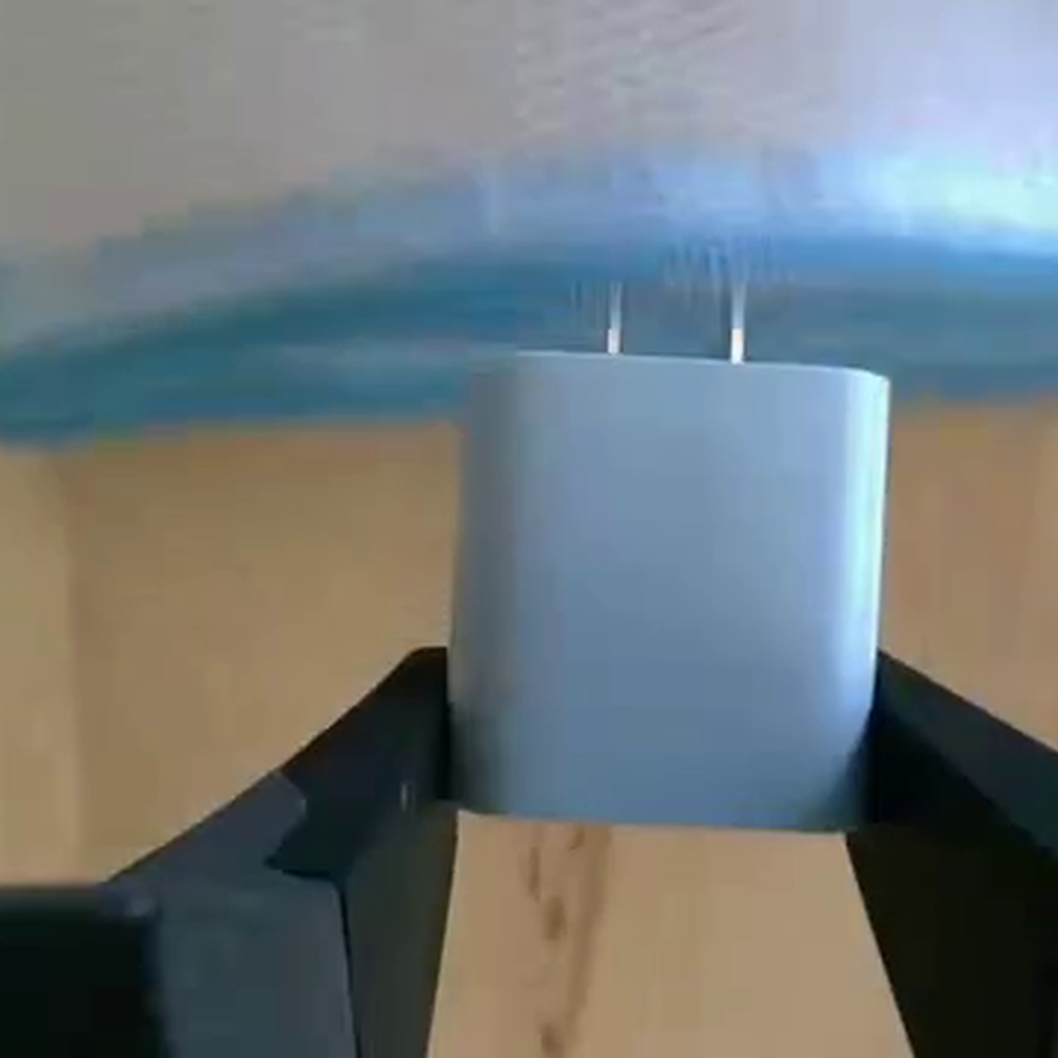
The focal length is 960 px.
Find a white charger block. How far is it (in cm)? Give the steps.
Pixel: (671, 518)
Edges: (654, 821), (679, 360)
Span in pixels = sqrt((679 - 654)^2 + (821 - 360)^2) = 462 px
True span: about 3.9 cm
Distance = focal length * true span / span in pixels = 960 * 3.9 / 462 = 8.1 cm
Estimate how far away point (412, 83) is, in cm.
14.7
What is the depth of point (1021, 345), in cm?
16.2
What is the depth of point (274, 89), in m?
0.146
